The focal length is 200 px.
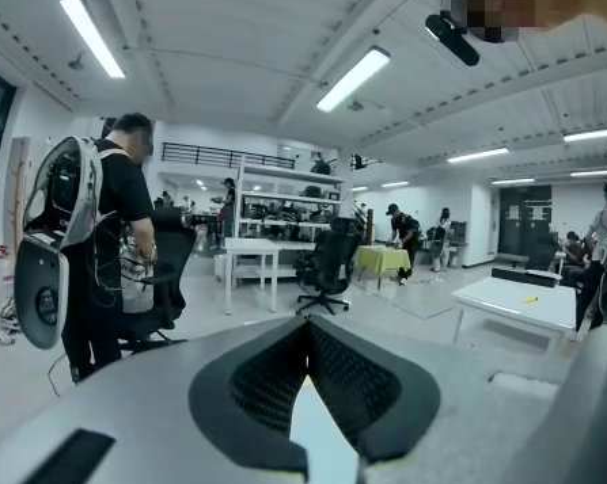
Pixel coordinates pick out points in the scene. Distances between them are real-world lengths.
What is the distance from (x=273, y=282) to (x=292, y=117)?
2757 mm

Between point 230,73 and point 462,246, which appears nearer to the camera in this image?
point 230,73

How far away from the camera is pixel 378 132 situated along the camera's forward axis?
343.4cm

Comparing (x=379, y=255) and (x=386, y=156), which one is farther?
(x=386, y=156)

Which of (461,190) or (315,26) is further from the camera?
(461,190)

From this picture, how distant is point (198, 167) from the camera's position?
581.1cm

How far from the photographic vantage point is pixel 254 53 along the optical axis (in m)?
1.638

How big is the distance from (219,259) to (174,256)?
1.748 m

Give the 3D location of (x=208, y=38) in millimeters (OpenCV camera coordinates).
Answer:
(-996, -2012, 1360)

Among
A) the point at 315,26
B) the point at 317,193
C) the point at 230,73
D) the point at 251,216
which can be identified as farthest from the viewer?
the point at 317,193

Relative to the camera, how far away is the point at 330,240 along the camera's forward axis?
6.908 ft

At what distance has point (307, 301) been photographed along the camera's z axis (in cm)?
273.6

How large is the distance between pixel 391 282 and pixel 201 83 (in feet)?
14.735

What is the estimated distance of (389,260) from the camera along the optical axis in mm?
3195

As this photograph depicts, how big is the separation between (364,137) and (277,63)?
2.525 m

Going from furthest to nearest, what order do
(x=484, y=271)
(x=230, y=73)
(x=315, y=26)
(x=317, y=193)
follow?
(x=484, y=271)
(x=317, y=193)
(x=230, y=73)
(x=315, y=26)

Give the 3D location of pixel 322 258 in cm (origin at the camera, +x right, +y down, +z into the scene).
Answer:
(20.3, 17.7, 220.2)

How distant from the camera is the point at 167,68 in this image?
1731 mm

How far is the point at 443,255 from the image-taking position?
4.348 metres

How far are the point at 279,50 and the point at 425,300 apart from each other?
12.403 feet

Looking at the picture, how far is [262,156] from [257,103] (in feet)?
12.262

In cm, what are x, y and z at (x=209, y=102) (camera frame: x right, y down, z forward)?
(-152.8, -218.6, 264.9)

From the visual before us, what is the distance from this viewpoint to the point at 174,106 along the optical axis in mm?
2700
